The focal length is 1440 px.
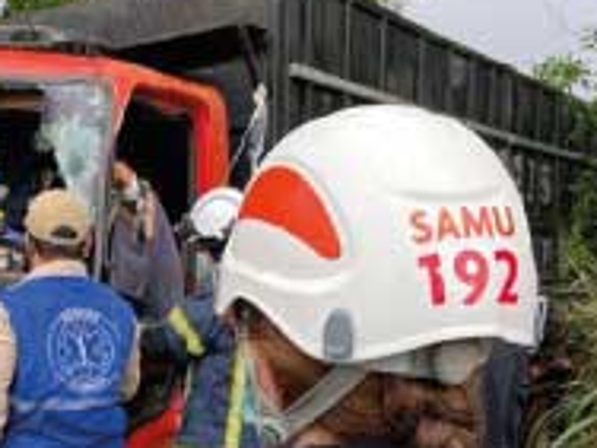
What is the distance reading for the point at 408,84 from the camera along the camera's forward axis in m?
6.24

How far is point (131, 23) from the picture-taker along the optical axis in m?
5.57

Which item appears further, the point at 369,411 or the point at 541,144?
the point at 541,144

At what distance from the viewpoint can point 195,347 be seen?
376 centimetres

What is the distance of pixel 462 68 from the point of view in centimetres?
675

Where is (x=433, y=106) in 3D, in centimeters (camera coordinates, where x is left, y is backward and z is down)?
(-57, -644, -50)

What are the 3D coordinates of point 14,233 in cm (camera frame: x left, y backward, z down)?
(81, -410, 2)

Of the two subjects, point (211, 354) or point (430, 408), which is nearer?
point (430, 408)

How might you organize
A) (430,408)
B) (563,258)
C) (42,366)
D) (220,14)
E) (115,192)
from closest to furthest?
(430,408) < (42,366) < (115,192) < (220,14) < (563,258)

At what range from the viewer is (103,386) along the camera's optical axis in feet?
11.4

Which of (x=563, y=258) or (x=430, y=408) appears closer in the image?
(x=430, y=408)

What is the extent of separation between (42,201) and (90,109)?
3.04ft

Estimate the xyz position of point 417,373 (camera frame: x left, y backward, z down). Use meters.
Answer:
(-0.11, -1.31, 0.13)

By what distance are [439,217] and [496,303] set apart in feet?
0.31

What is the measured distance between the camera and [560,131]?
7034mm

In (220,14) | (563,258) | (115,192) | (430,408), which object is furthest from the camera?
(563,258)

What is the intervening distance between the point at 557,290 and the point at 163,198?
1.88 meters

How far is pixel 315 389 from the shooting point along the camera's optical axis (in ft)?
4.36

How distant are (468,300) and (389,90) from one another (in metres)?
4.77

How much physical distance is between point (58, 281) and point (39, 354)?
0.62ft

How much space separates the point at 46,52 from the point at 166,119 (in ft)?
1.57

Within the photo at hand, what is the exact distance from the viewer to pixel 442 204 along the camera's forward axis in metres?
1.34

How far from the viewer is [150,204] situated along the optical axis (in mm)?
4443
